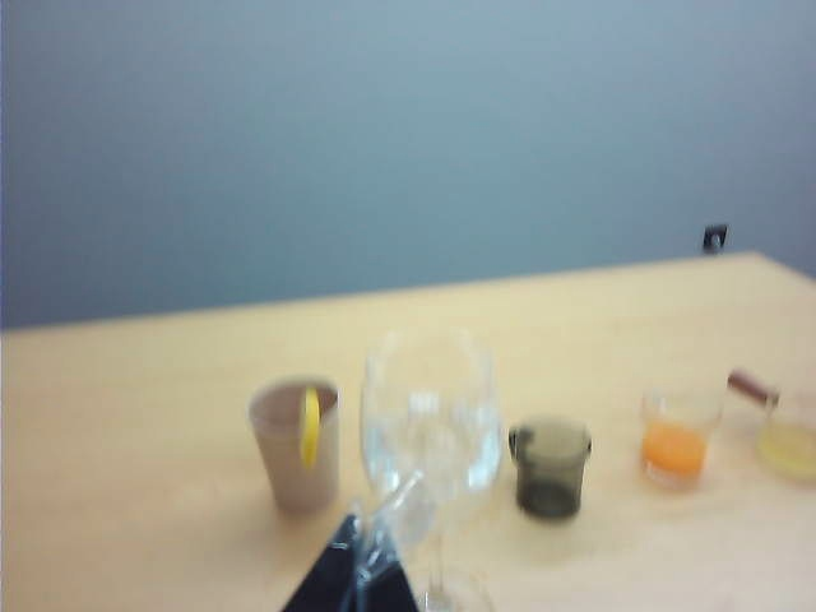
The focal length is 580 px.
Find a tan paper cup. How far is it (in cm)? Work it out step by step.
Location: (296, 440)
Edges: (294, 379), (294, 514)
Span in the image = 514 - 379 = 135 px
Actual span ≈ 10.7 cm
Distance from the camera = focal length * actual span / span in the image = 580 * 10.7 / 135 = 46.0 cm
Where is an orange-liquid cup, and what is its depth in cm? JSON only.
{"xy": [676, 437], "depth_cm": 47.5}
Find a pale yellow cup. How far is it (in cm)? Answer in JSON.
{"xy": [791, 440], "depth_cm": 50.1}
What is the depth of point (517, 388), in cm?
62.5
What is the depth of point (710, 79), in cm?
179.7
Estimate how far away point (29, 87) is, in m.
1.350
